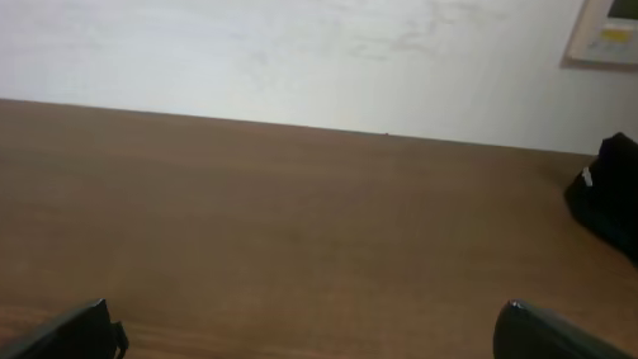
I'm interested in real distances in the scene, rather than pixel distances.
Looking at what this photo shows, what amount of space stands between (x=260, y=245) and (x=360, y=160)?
0.223m

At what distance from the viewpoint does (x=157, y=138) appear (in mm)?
547

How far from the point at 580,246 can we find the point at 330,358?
12.13 inches

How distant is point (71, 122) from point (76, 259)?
0.308m

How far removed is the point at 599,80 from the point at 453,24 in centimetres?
22.9

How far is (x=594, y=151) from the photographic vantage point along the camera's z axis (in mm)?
647

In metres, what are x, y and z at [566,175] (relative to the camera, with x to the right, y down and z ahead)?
(0.342, -0.006, 0.579)

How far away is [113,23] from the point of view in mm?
558

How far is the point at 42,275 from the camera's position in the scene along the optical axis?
321mm

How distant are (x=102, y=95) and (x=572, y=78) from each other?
2.271 feet

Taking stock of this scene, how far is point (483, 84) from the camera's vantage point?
0.597 metres

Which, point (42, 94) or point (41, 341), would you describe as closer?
point (41, 341)

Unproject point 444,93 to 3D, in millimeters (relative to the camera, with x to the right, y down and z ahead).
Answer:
(183, -126, 605)

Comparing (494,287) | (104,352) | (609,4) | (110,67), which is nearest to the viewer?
(104,352)

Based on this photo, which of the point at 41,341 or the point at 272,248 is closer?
the point at 41,341

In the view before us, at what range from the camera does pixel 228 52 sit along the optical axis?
57.8cm

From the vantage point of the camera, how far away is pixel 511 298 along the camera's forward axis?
0.357 metres

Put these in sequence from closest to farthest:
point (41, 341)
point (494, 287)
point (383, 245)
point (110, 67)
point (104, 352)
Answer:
point (41, 341)
point (104, 352)
point (494, 287)
point (383, 245)
point (110, 67)

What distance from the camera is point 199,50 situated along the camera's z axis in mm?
576

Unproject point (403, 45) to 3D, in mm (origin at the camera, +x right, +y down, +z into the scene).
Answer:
(117, -187, 572)

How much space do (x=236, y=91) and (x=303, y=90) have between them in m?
0.100

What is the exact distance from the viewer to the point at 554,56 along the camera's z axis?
0.575m

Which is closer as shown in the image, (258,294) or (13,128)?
(258,294)
